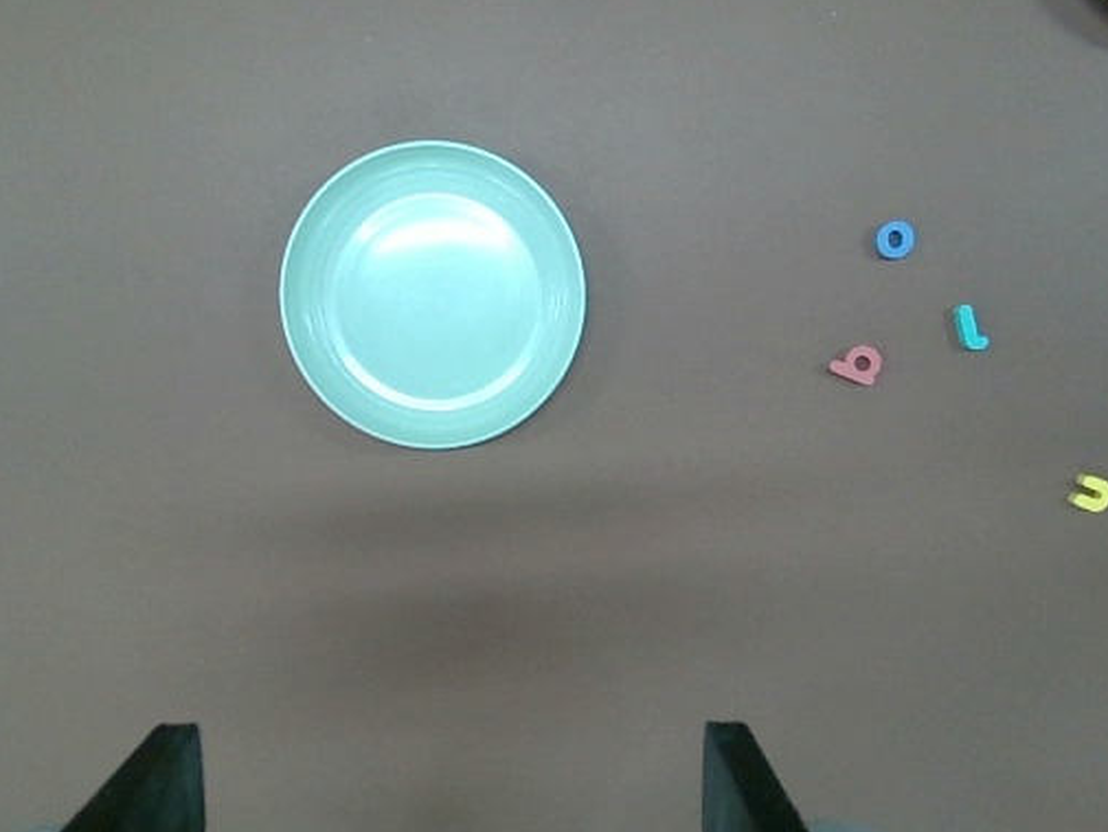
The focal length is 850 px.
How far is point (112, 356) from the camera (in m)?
0.58
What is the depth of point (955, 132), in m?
0.56
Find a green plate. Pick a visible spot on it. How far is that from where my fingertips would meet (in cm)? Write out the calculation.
Where the fingertips would meet: at (455, 741), depth ≈ 16.4 cm
Green plate: at (431, 290), depth ≈ 57.1 cm
Forward = object depth - fingertip depth = 57.1 - 16.4 = 40.7 cm
Right of the fingertips ≈ -4.2 cm
Down from the fingertips ≈ -14.9 cm
Distance = √(forward² + right² + down²) = √(40.7² + (-4.2)² + (-14.9)²) = 43.5 cm
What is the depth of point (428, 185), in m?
0.56
